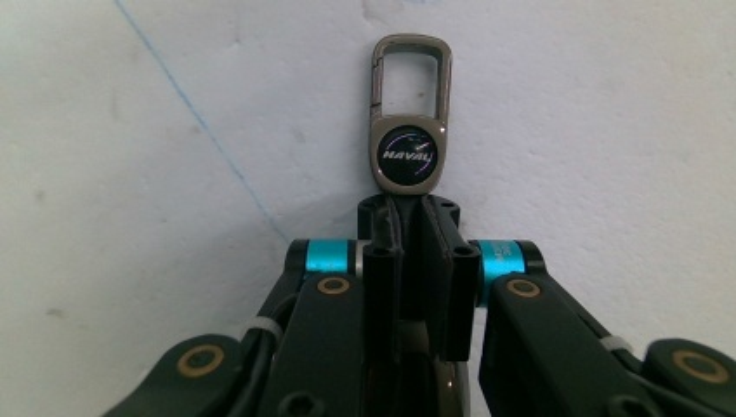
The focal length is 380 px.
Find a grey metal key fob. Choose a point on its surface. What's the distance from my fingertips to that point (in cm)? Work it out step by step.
Where the fingertips would meet: pixel (402, 230), depth ~ 11.2 cm
Grey metal key fob: pixel (407, 134), depth ~ 8.2 cm
Forward = object depth - fingertip depth = 8.2 - 11.2 = -3.0 cm
Right of the fingertips ~ -0.2 cm
Down from the fingertips ~ -2.3 cm
Distance = sqrt(forward**2 + right**2 + down**2) = sqrt((-3.0)**2 + (-0.2)**2 + (-2.3)**2) = 3.8 cm
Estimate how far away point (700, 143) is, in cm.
12.2
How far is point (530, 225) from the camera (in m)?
0.116
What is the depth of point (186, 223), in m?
0.102
